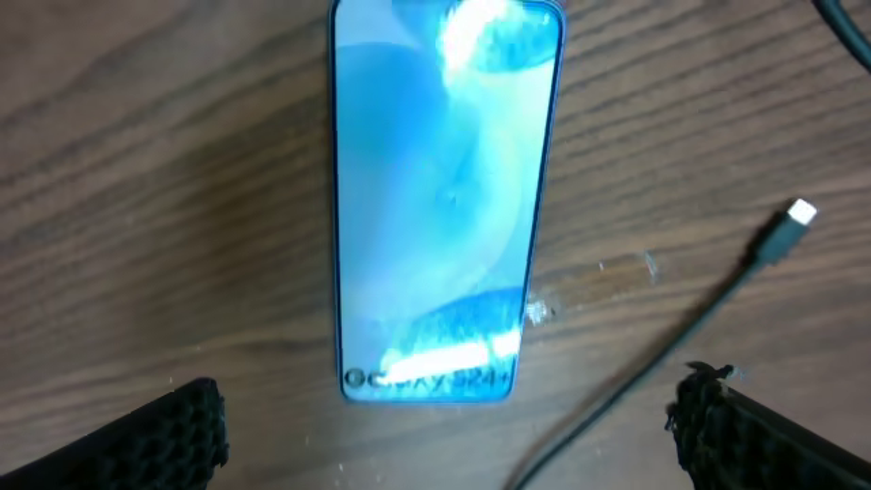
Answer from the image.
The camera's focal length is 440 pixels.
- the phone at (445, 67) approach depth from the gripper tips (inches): 3
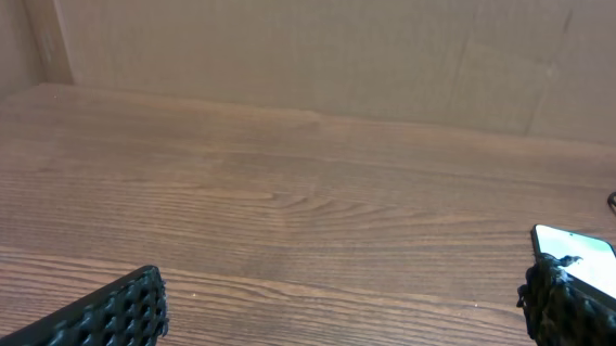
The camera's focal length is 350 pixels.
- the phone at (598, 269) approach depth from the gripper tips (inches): 7
